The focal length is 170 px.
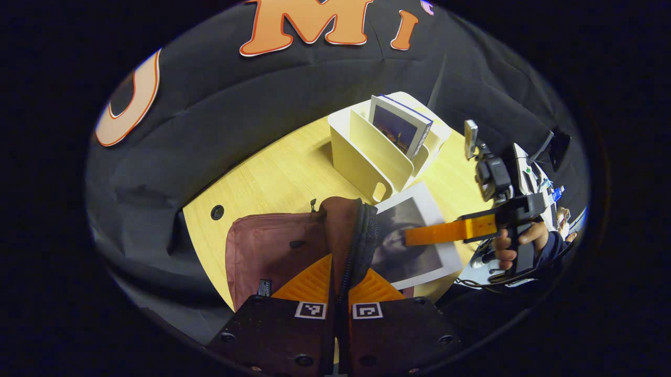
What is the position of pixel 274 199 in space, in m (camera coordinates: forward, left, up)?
(0.442, 0.164, -0.029)

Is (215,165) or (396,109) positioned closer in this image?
(396,109)

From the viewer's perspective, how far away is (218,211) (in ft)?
1.37

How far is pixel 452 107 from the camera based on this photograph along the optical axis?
87.2 centimetres

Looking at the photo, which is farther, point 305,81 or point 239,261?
point 305,81

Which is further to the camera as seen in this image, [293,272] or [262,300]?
[293,272]

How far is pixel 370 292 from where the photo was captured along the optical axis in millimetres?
83

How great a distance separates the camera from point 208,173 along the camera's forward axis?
40.8 centimetres

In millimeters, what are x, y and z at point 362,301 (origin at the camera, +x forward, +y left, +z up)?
(74, -16, -72)

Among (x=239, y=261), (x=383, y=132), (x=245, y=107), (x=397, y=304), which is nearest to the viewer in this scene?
(x=397, y=304)

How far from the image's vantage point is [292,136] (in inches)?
22.44

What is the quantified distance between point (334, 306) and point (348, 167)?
14.85 inches

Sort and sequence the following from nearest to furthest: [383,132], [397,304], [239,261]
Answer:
[397,304]
[239,261]
[383,132]

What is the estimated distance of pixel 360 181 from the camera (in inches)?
16.41

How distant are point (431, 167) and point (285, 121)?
20.23 inches

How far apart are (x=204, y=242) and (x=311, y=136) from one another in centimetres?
53.5

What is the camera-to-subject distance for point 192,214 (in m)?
0.41

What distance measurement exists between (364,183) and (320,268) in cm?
31.7

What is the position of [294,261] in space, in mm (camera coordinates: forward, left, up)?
(303, 79, -162)

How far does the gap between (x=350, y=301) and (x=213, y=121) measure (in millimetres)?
444

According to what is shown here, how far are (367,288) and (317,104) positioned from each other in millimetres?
581

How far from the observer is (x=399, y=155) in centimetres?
36.0

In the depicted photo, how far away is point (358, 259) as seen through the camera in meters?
0.11
